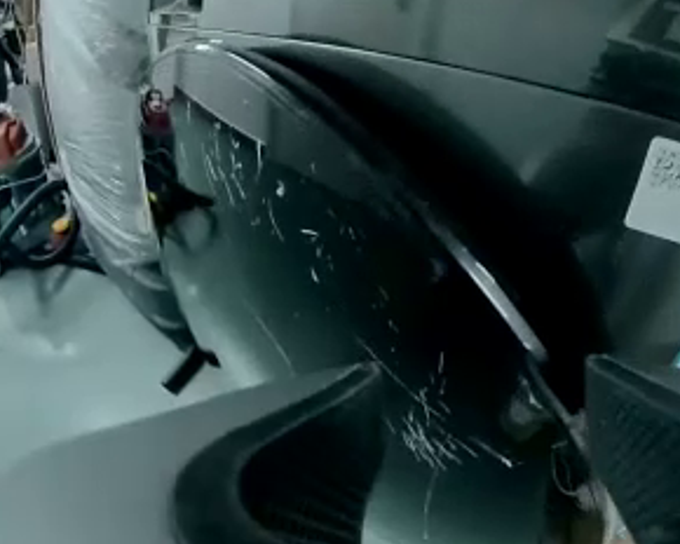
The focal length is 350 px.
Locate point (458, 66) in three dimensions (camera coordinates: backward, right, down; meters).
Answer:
(-0.112, 0.040, -0.076)

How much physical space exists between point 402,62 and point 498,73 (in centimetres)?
4.3

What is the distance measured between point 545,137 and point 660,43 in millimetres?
50

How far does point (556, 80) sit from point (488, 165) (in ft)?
0.137

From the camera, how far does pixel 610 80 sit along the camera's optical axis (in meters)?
0.076

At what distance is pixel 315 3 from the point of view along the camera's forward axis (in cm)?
14.6

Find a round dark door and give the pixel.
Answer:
(348, 270)

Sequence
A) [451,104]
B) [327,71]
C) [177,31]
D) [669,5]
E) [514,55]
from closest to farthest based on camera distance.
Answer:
[669,5] < [514,55] < [451,104] < [327,71] < [177,31]

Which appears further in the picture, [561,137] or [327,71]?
[327,71]

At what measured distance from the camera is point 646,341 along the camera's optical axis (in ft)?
0.351

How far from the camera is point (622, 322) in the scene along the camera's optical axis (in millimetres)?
111

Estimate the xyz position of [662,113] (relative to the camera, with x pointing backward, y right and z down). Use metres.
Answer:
(-0.069, 0.095, -0.046)

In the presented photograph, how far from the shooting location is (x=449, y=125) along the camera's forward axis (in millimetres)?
126

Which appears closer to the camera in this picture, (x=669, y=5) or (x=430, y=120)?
(x=669, y=5)

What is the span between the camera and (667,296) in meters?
0.094

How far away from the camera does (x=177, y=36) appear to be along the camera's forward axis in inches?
10.85

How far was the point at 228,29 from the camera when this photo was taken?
8.08 inches

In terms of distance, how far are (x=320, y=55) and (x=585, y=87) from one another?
4.94 inches
